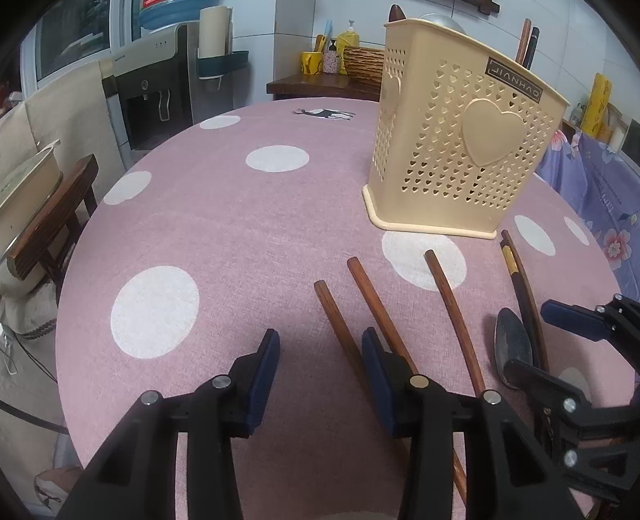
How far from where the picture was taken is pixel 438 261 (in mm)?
167

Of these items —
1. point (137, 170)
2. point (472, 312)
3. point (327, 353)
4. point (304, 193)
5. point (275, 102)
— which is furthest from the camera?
point (275, 102)

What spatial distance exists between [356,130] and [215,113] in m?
0.623

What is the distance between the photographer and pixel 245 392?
0.072 meters

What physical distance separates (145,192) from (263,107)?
304 millimetres

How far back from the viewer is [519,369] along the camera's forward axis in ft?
0.335

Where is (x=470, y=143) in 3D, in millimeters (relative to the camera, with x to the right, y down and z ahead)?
(98, -78, 130)

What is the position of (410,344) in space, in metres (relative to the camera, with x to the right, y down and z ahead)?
(0.051, 0.048, 0.130)

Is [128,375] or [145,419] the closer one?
[145,419]

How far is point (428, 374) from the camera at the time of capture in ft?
0.389

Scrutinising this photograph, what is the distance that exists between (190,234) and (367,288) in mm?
138

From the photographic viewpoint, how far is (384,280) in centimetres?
15.9

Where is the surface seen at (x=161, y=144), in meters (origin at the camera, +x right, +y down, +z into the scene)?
(-0.241, -0.180, 0.300)

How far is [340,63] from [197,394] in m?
1.113

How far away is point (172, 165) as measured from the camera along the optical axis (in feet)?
0.823

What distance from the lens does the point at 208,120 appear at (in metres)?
0.363

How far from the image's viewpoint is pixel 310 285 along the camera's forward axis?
6.03 inches

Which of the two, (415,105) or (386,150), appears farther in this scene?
(386,150)

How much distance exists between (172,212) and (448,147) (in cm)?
22.4

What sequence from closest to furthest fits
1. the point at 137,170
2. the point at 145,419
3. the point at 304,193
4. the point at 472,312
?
1. the point at 145,419
2. the point at 472,312
3. the point at 304,193
4. the point at 137,170

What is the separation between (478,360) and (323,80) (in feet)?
2.888

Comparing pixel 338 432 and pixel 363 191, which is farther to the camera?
pixel 363 191

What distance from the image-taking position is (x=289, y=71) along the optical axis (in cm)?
75.6
